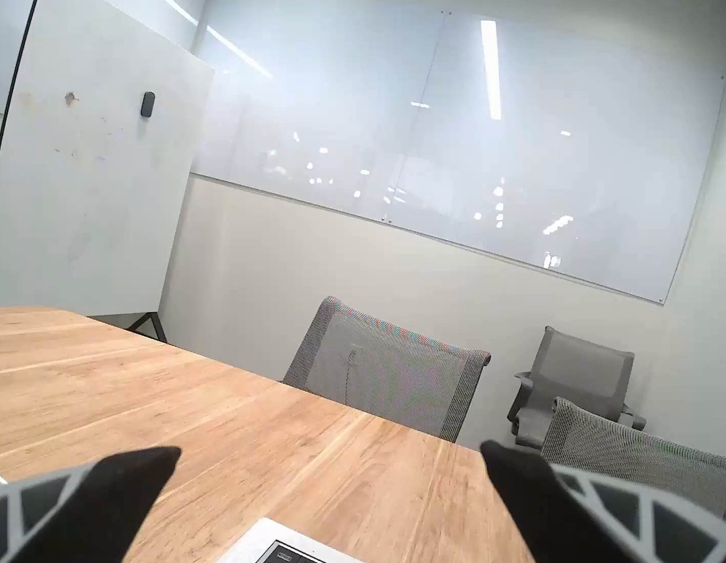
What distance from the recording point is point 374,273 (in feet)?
9.019

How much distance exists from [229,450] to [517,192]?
226.0 cm

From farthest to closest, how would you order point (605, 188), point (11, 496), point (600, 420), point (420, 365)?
point (605, 188), point (420, 365), point (600, 420), point (11, 496)

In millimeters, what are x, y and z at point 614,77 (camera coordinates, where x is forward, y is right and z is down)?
(2462, 1271, -1036)

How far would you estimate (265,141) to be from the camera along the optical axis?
294.0cm

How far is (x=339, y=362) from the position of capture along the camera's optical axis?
47.68 inches

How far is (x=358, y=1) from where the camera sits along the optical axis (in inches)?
110.64

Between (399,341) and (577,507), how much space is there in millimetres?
1101

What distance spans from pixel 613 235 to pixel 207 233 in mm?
2277

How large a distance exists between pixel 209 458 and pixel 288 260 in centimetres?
231.7

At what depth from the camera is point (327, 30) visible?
9.367 feet

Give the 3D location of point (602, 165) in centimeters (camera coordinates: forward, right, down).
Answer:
(246.9, 119.4, -58.6)

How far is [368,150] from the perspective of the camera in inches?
109.37

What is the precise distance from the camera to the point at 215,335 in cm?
300.1

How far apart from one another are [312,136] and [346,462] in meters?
2.425

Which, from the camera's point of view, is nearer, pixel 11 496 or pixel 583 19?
pixel 11 496

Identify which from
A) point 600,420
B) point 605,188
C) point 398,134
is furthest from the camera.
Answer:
point 398,134

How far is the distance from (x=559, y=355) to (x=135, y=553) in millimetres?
2301

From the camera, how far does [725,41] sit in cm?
232.0

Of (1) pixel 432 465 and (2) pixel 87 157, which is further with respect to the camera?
(2) pixel 87 157

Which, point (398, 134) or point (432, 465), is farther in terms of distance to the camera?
point (398, 134)

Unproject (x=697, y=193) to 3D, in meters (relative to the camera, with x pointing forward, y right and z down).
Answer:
(2.348, 1.638, -0.443)

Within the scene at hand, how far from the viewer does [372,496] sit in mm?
643
